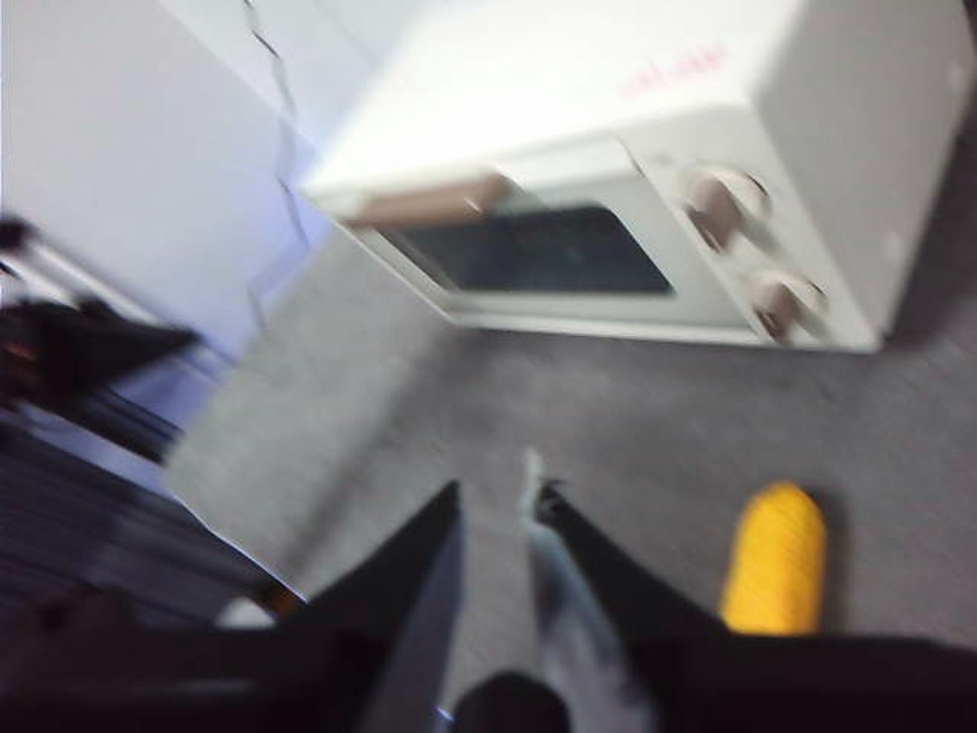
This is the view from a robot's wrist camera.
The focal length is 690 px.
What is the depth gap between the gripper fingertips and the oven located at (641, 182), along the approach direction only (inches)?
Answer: Looks like 8.2 inches.
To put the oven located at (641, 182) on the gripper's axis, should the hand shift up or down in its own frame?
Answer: In the tool frame, pointing straight at the oven located at (641, 182) requires the gripper to move up.
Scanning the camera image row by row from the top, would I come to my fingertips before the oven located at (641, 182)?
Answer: No.
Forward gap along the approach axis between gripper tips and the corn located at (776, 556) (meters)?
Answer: The corn located at (776, 556) is 0.154 meters ahead.
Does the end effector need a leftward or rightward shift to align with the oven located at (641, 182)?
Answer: Should be right.
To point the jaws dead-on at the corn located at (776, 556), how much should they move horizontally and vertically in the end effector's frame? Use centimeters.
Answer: To center the corn located at (776, 556) on the tool axis, the gripper moves 13.0 centimeters to the right and 12.9 centimeters down.
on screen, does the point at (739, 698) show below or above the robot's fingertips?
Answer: The point at (739, 698) appears below the robot's fingertips in the picture.
